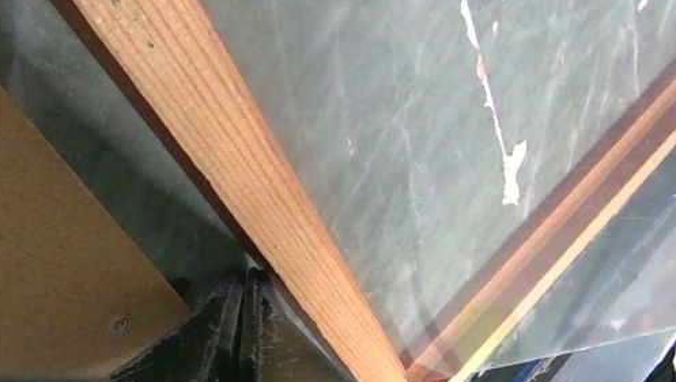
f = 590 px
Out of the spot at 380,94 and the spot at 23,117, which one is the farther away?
Looks like the spot at 380,94.

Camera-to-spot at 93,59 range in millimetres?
I'd estimate 96 mm.

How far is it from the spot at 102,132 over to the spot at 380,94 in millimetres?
They're about 75 mm apart.

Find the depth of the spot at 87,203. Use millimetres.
104 mm, roughly.

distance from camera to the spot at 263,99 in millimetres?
Looks like 128 mm.

